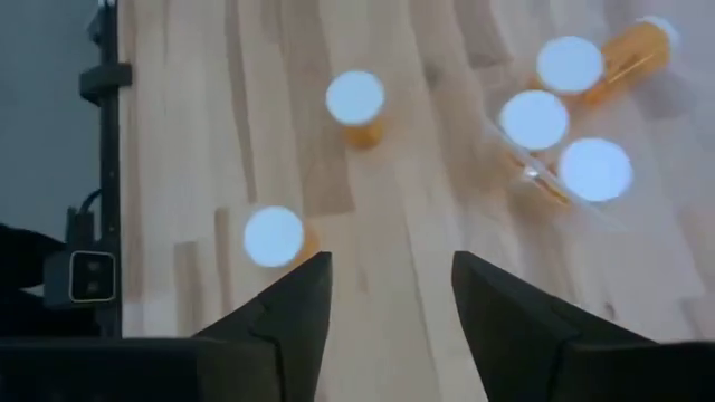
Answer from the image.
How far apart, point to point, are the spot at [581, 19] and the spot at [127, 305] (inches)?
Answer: 20.1
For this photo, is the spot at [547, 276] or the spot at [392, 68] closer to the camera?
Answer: spot at [547, 276]
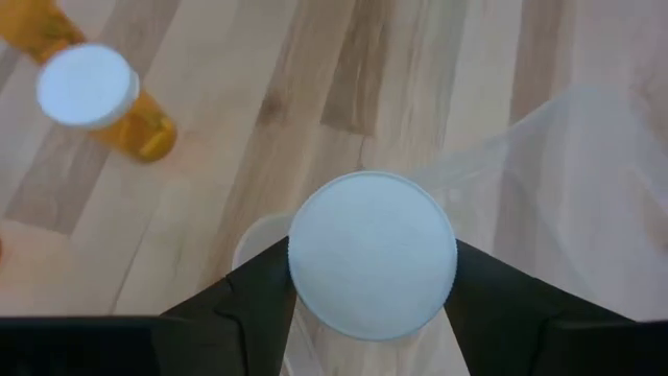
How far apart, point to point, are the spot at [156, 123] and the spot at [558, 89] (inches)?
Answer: 11.2
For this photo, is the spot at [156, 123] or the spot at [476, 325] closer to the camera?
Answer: spot at [476, 325]
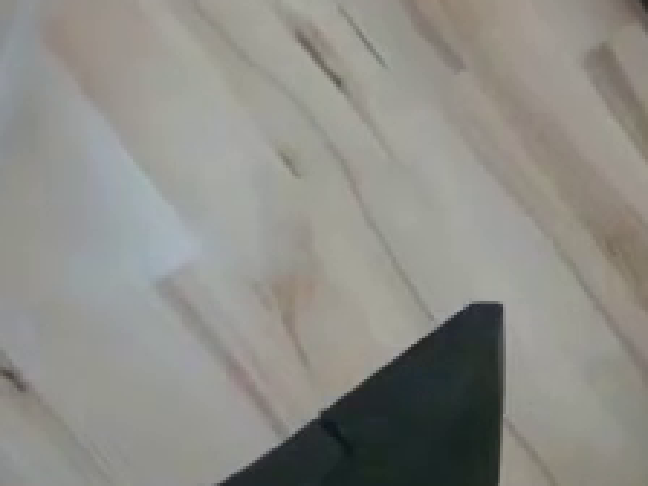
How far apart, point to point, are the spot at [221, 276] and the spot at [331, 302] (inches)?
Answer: 1.6
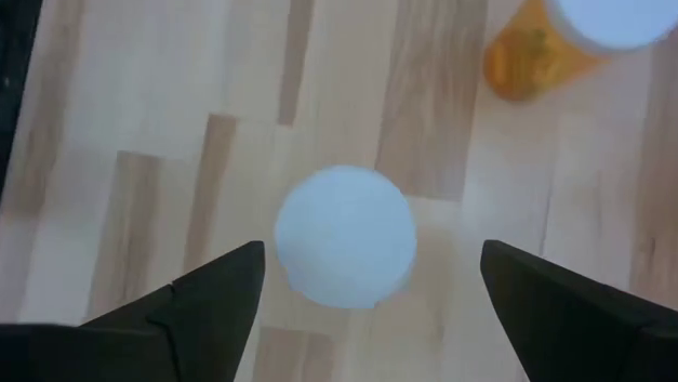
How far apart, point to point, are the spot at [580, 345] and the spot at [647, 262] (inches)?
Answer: 6.0
